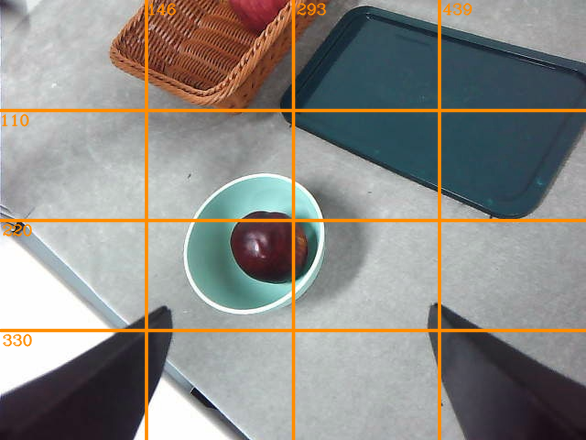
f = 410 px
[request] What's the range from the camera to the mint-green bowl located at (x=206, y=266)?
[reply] approx. 349 millimetres
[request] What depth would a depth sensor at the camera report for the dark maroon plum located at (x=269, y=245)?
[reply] approx. 323 millimetres
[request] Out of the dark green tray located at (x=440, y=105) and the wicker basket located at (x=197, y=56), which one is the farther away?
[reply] the wicker basket
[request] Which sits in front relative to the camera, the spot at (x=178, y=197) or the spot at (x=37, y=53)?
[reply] the spot at (x=178, y=197)
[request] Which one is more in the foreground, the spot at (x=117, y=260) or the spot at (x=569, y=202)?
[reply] the spot at (x=569, y=202)
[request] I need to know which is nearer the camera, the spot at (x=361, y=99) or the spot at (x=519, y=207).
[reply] the spot at (x=519, y=207)
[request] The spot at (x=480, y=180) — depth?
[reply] approx. 351 millimetres
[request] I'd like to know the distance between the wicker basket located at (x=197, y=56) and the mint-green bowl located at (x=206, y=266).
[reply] approx. 290 millimetres
